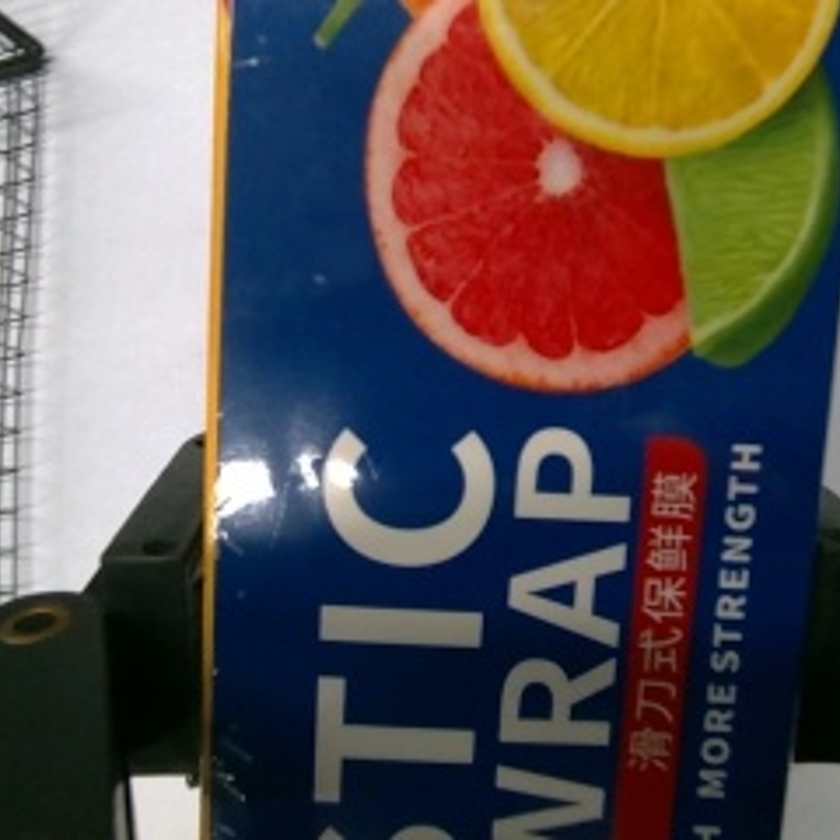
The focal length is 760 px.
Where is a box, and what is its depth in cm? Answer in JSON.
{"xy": [519, 435], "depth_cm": 5.6}
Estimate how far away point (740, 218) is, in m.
0.05
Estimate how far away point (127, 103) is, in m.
0.26
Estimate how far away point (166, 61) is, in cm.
25.5
